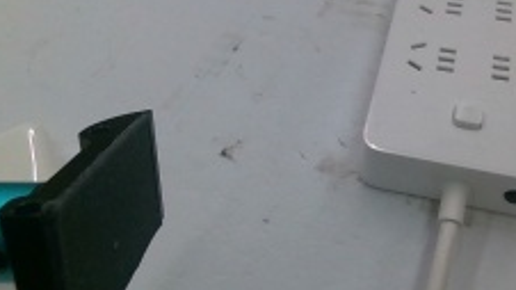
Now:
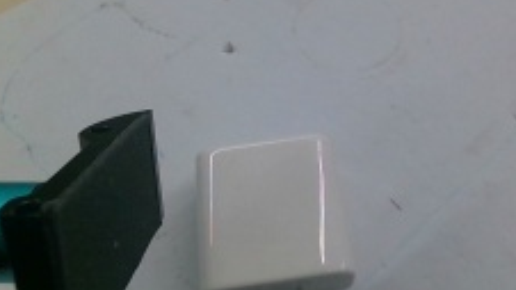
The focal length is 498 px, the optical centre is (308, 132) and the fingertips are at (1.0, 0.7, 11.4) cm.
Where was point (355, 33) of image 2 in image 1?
[76, 58]
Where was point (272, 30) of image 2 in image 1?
[12, 76]
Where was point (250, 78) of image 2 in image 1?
out of view
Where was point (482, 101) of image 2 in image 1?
[172, 74]
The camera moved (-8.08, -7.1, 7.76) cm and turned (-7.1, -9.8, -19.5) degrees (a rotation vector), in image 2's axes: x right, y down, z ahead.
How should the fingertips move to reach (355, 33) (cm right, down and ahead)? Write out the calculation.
Match in image 1: (76, 58)
Lens distortion: small
Without the rotation = (76, 58) rotated by (7.1, 9.8, 19.5) degrees = (212, -58)
Parallax in x = 212 - 355 = -143 px
Pixels from centre = 212 - 308 = -96 px
Depth = (focal length * move right - pixels from centre * move ahead) / parallax = (498 * (-8.08) - (-96) * 7.76) / (-143) = (-4023.84 - (-744.96)) / (-143) = -3278.88 / (-143) = 22.9 cm
Right of the camera = (x - centre x) * depth / focal length = (355 - 308) * 22.9 / 498 = 2.2 cm
Down from the camera = (y - centre y) * depth / focal length = (33 - 132) * 22.9 / 498 = -4.6 cm
From the fingertips = (right, down, depth) - fingertips = (2.2, -4.6, 22.9) - (1.0, 0.7, 11.4) = (1.2, -5.3, 11.5) cm
Between the fingers? no
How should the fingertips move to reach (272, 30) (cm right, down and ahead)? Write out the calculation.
Match in image 1: (12, 76)
Lens distortion: small
Without the rotation = (12, 76) rotated by (7.1, 9.8, 19.5) degrees = (152, -58)
Parallax in x = 152 - 272 = -120 px
Pixels from centre = 152 - 308 = -156 px
Depth = (focal length * move right - pixels from centre * move ahead) / parallax = (498 * (-8.08) - (-156) * 7.76) / (-120) = (-4023.84 - (-1210.56)) / (-120) = -2813.28 / (-120) = 23.4 cm
Right of the camera = (x - centre x) * depth / focal length = (272 - 308) * 23.4 / 498 = -1.7 cm
Down from the camera = (y - centre y) * depth / focal length = (30 - 132) * 23.4 / 498 = -4.8 cm
From the fingertips = (right, down, depth) - fingertips = (-1.7, -4.8, 23.4) - (1.0, 0.7, 11.4) = (-2.7, -5.5, 12.0) cm
Between the fingers? no
